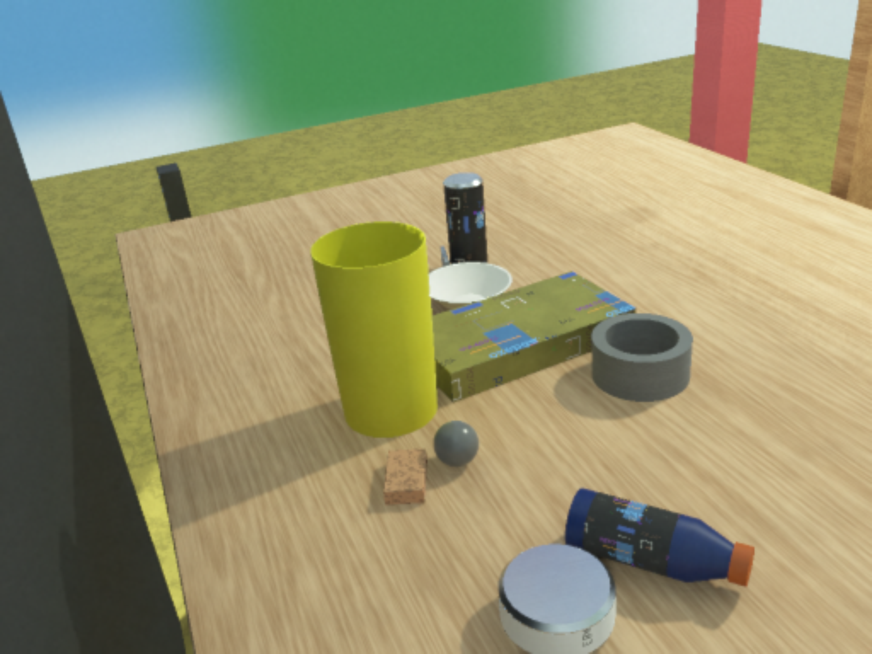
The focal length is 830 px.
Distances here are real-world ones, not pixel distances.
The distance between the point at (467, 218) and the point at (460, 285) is 8.9 centimetres.
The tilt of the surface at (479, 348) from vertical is 90°.
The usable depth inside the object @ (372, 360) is 18.8 centimetres.
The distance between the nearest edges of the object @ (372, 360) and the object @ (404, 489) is 4.1 centimetres.
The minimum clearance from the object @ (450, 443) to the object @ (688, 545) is 11.9 centimetres.
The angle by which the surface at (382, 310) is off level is 89°.
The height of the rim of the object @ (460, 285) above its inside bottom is 3.1 centimetres.
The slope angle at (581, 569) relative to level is 0°.
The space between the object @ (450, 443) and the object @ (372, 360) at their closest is 4.6 centimetres.
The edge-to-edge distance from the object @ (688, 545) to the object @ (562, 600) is 1.4 centimetres.
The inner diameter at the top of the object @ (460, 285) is 10.9 centimetres.
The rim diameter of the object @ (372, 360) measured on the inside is 10.7 centimetres.
